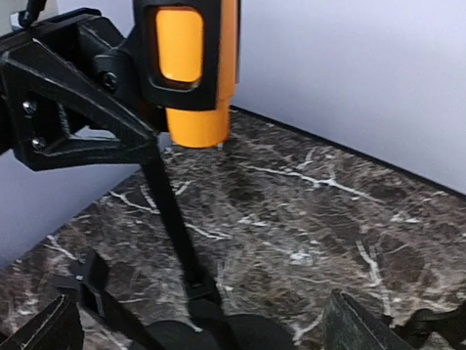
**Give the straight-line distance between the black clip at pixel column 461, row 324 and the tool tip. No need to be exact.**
8 inches

